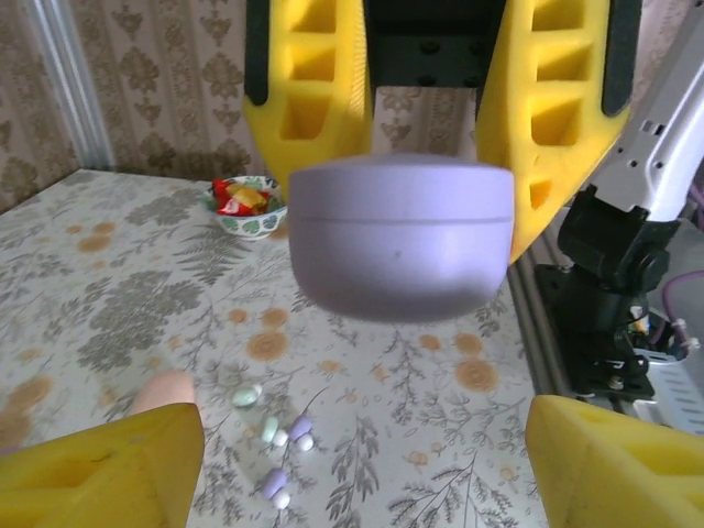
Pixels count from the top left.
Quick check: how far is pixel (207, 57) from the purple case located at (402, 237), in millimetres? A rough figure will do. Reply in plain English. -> I'd say 724 mm.
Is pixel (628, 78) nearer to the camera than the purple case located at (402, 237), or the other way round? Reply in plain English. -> The purple case located at (402, 237), I think.
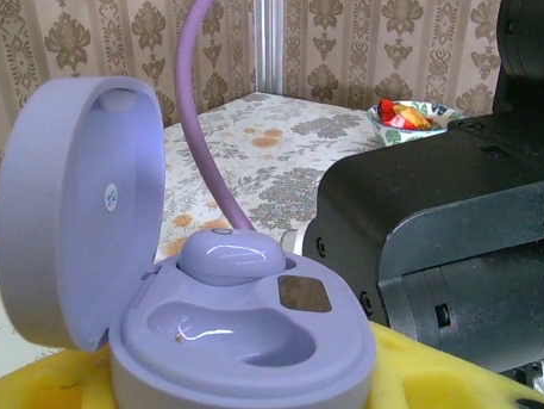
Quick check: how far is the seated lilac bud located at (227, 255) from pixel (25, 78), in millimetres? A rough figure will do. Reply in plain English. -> I'd say 573 mm.
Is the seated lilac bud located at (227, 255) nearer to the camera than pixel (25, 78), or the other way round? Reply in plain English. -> The seated lilac bud located at (227, 255), I think.
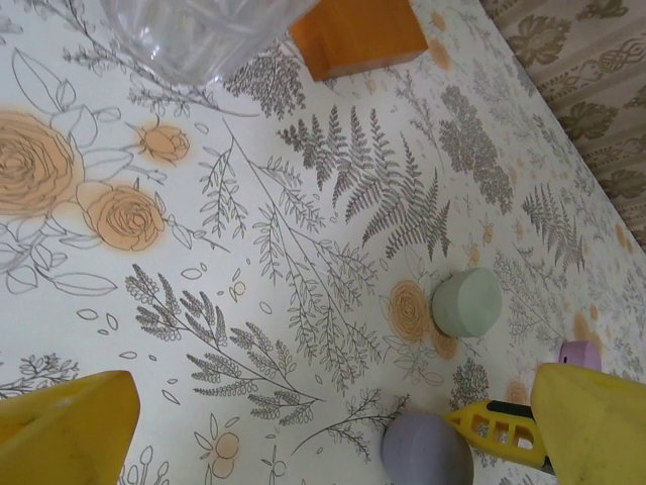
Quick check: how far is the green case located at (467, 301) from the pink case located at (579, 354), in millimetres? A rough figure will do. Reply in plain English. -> I'd say 195 mm.
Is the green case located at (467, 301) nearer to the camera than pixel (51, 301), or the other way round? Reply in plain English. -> Pixel (51, 301), I think.
